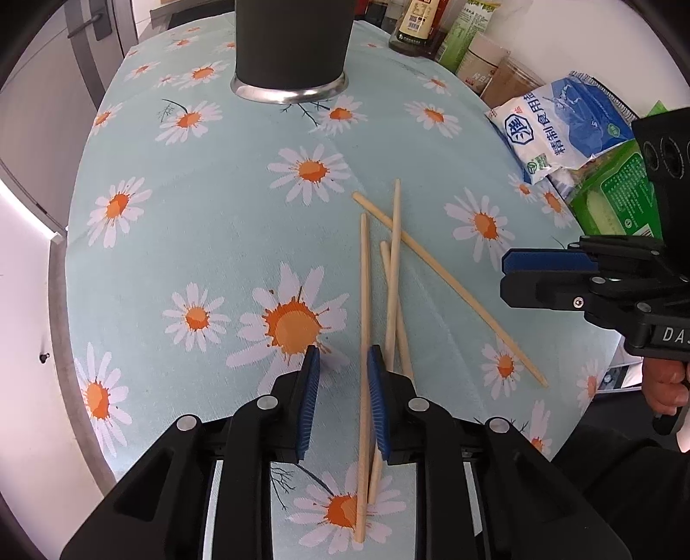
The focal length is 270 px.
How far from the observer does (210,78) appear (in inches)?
7.62

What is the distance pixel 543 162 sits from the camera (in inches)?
7.95

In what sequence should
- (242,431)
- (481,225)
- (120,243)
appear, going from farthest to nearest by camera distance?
1. (481,225)
2. (120,243)
3. (242,431)

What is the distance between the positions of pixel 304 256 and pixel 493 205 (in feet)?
0.522

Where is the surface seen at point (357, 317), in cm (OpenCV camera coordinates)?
(0.6, 1.5, 14.0)

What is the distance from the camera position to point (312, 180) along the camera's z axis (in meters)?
0.164

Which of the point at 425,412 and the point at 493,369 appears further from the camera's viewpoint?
the point at 493,369

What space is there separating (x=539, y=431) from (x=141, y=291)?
0.917 feet

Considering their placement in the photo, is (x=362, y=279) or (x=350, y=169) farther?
(x=350, y=169)

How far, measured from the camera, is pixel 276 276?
139mm

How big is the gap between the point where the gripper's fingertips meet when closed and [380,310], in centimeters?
3.2

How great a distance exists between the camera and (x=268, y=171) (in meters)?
0.161

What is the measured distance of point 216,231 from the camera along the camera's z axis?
0.141m

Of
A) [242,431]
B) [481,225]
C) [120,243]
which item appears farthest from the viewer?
[481,225]

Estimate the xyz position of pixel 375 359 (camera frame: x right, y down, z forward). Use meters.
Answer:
(0.013, 0.030, 0.111)

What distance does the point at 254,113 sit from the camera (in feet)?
0.588

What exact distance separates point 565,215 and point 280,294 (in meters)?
0.304

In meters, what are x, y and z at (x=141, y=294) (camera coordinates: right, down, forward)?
(-0.119, 0.004, 0.121)

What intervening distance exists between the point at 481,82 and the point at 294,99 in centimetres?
25.6

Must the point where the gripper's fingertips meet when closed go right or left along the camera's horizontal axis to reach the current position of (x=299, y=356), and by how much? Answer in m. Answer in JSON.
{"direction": "left", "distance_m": 0.023}

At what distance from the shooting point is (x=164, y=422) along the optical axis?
10.3cm

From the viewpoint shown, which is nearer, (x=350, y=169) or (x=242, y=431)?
(x=242, y=431)

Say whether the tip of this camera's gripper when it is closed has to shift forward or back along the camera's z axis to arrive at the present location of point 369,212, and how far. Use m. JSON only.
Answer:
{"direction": "forward", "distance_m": 0.032}

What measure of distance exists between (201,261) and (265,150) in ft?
0.305

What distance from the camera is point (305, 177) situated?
0.537 feet

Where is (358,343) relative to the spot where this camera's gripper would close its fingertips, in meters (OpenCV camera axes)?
(0.006, -0.006, 0.005)

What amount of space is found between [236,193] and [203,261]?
1.96 inches
